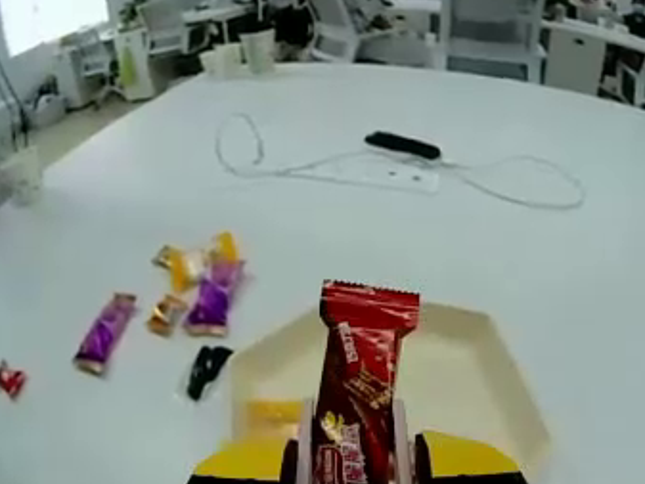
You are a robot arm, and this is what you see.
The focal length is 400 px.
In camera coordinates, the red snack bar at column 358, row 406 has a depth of 12 centimetres.
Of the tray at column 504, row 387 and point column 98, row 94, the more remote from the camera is point column 98, row 94.
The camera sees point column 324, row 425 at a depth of 12 centimetres.
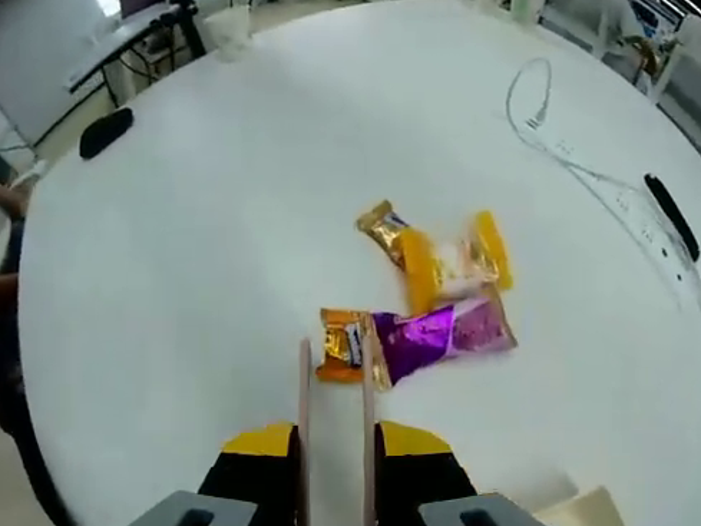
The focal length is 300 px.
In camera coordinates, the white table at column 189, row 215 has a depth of 22 centimetres.
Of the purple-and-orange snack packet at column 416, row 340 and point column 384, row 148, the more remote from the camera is point column 384, row 148.
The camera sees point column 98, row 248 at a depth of 22 centimetres.
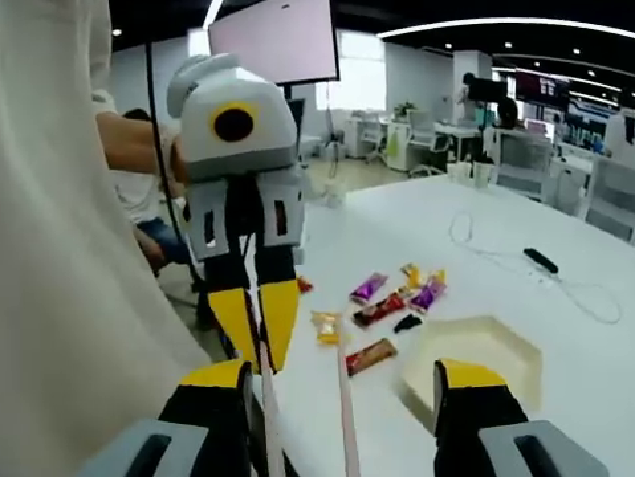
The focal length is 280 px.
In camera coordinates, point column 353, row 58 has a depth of 456 centimetres.
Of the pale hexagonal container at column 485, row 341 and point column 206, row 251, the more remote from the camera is the pale hexagonal container at column 485, row 341.
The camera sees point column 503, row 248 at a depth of 62 centimetres.
